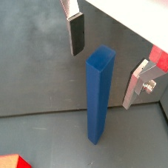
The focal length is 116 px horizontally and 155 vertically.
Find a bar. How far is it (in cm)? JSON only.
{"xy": [98, 96], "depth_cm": 14.2}
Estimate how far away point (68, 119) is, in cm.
26.2
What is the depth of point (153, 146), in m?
0.235
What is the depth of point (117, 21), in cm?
24.2
